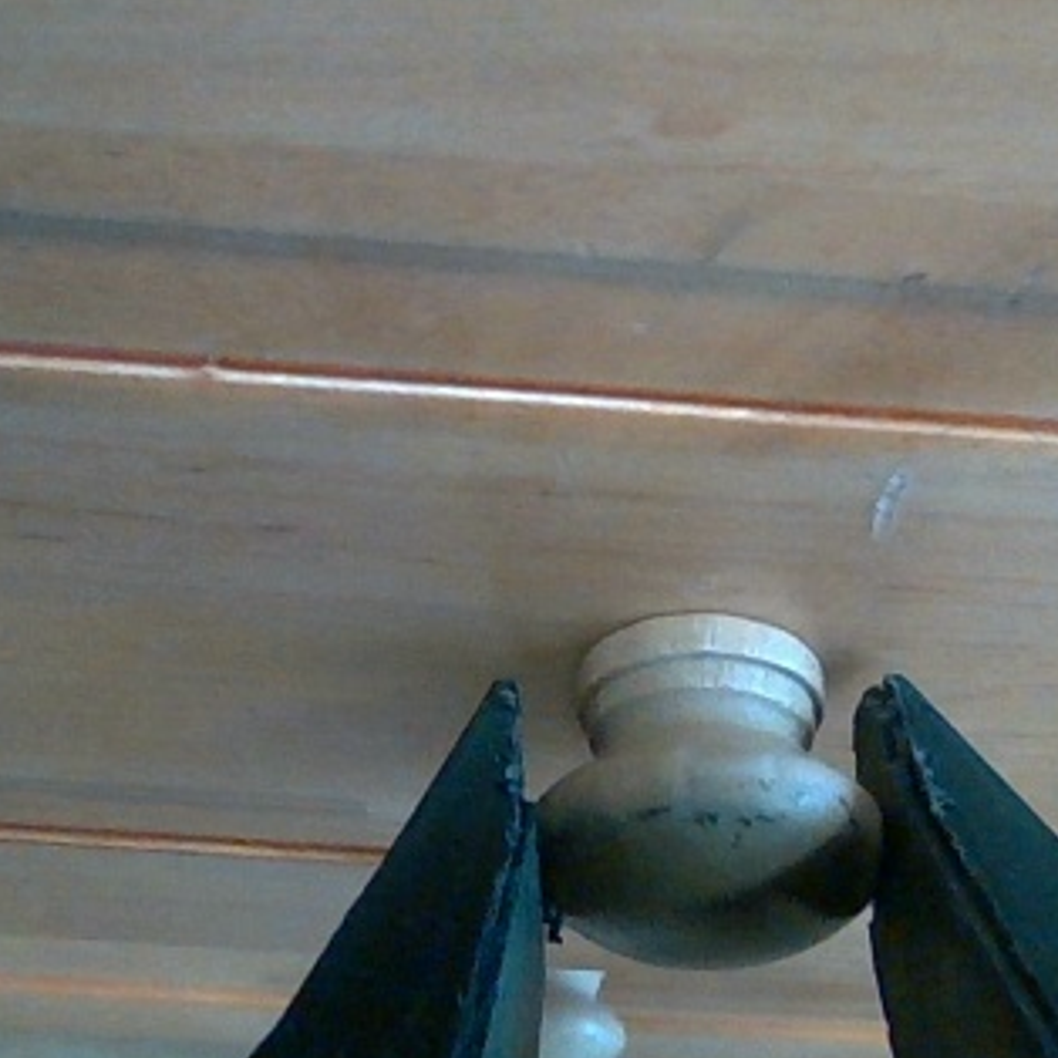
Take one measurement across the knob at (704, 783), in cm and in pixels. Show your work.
True span ≈ 2.4 cm
Edges: (686, 615), (726, 970)
Span in the image = √((726 - 686)² + (970 - 615)²) = 357 px
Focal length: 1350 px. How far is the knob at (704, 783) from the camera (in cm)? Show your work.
Distance = focal length · true span / span in the image = 1350 · 2.4 / 357 = 9.1 cm
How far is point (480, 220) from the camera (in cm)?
7.1
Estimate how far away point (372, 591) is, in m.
0.095
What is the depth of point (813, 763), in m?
0.088
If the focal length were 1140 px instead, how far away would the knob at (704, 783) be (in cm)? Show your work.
Distance = focal length · true span / span in the image = 1140 · 2.4 / 357 = 7.7 cm
